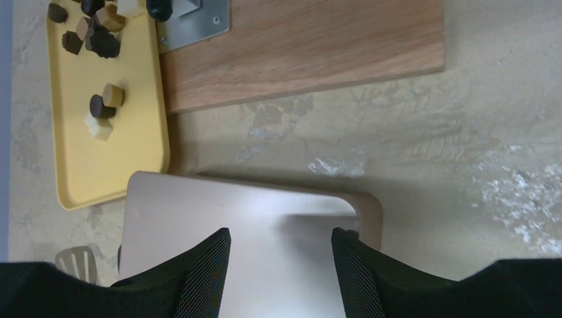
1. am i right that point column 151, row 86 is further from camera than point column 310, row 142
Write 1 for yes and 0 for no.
1
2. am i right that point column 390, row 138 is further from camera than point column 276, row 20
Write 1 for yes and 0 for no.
0
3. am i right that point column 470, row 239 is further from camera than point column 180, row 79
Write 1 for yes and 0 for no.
0
